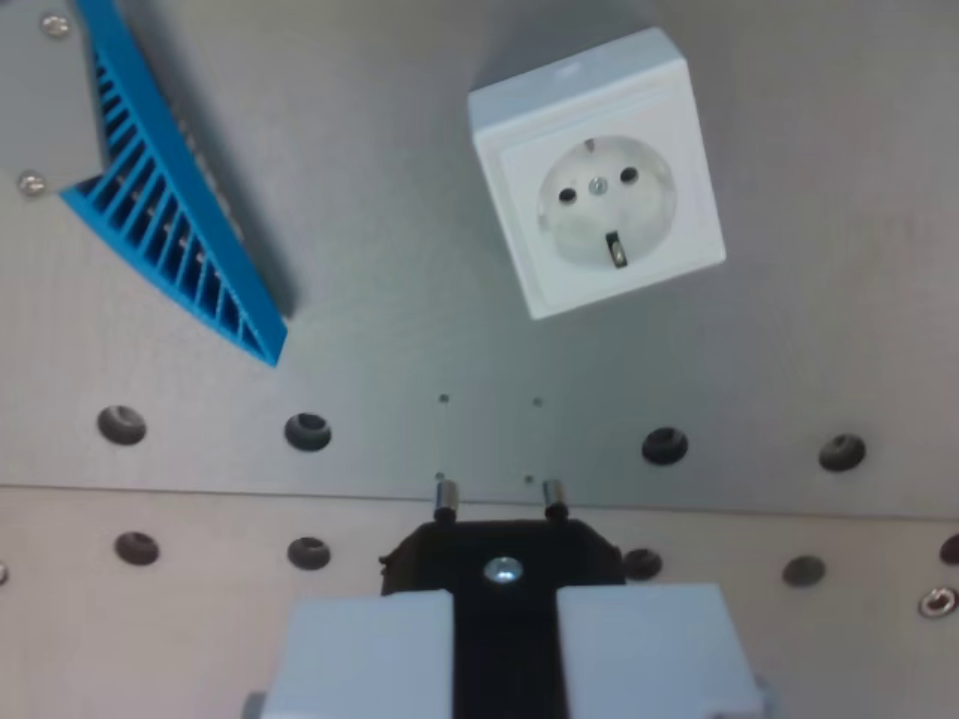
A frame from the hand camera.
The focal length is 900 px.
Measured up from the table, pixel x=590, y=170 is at 35 mm.
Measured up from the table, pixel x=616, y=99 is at 47 mm.
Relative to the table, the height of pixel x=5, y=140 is 39 mm.
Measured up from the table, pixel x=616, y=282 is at 49 mm.
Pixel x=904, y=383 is 0 mm above the table.
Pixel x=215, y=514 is 0 mm above the table.
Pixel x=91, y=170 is 38 mm above the table.
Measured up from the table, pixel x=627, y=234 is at 38 mm.
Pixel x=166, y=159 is 30 mm above the table.
